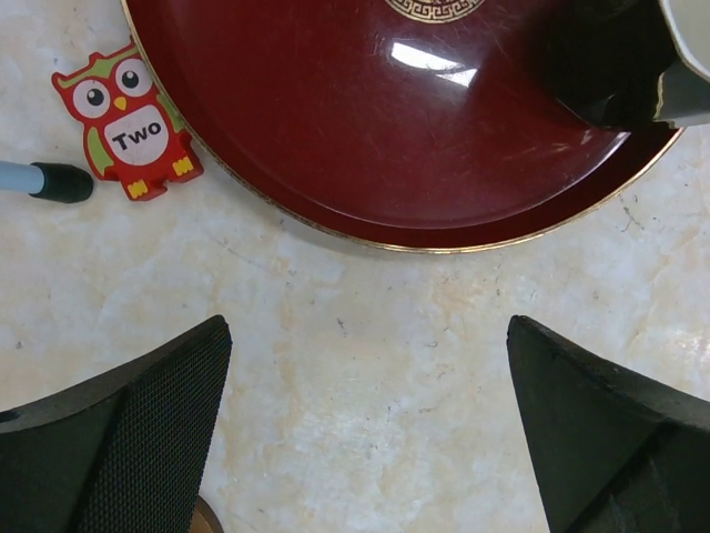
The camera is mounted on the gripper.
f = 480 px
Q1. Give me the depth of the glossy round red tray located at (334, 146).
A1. 25.1 centimeters

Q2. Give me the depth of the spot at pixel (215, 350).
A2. 13.6 centimeters

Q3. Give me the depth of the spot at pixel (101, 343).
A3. 26.7 centimeters

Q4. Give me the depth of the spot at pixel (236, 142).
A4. 24.8 centimeters

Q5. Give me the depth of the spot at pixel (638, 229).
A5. 26.3 centimeters

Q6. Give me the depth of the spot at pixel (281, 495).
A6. 28.1 centimeters

